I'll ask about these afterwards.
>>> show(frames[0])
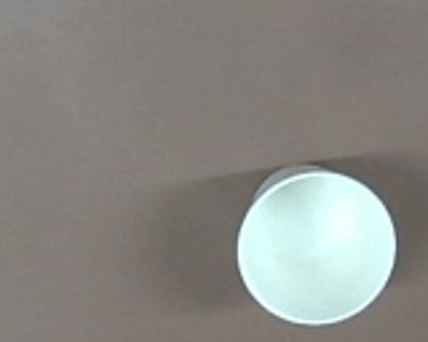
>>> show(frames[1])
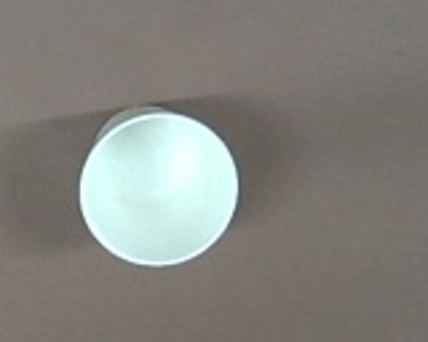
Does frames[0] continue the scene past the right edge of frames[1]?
no
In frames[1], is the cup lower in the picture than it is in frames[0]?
no
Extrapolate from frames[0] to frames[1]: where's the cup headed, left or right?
left
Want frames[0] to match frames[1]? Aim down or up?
down
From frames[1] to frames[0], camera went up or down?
up
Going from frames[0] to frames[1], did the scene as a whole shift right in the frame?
no
